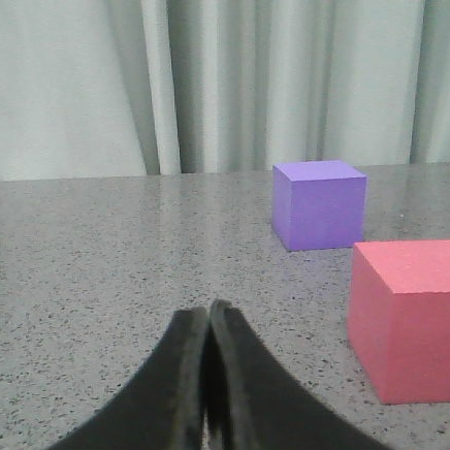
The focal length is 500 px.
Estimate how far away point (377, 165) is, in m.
0.677
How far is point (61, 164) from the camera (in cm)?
64.5
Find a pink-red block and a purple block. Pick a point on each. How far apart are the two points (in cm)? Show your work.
Pink-red block: at (432, 316), depth ~ 22.4 cm
Purple block: at (319, 203), depth ~ 40.0 cm
Gap across the image ~ 5.8 cm
Depth gap = 40.0 - 22.4 = 17.6 cm
Distance = sqrt(gap across the image**2 + depth gap**2) = sqrt(5.8**2 + 17.6**2) = 18.5 cm
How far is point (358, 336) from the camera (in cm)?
27.3
